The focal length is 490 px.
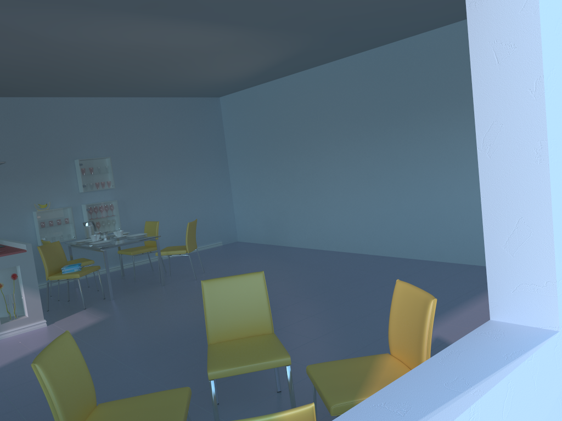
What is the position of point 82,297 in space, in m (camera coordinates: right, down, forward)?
(-2.07, 0.91, 5.07)

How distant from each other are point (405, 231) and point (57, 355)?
4460 millimetres

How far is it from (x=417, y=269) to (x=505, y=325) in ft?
12.2

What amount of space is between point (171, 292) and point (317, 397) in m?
3.09

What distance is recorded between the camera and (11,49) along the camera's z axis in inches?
163

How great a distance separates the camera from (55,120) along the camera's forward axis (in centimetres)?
654

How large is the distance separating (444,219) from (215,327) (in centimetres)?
341

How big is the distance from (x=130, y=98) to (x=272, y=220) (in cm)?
281

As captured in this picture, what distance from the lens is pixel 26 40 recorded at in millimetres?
3955

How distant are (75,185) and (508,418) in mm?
6553

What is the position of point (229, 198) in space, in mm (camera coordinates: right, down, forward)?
(-895, -213, 8403)

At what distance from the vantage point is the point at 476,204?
4.90m

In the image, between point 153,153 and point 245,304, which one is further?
point 153,153

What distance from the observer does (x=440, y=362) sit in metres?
1.27

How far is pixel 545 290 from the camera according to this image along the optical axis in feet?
4.54

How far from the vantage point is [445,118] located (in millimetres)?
5130

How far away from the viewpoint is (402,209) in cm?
563

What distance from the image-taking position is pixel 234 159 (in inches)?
324

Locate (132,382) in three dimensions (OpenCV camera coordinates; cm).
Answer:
(-95, 110, 310)

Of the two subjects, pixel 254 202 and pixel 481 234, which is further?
pixel 254 202

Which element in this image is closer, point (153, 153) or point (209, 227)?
point (153, 153)

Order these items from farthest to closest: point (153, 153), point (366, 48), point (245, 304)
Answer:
point (153, 153)
point (366, 48)
point (245, 304)

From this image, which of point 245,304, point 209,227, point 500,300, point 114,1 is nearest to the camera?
point 500,300
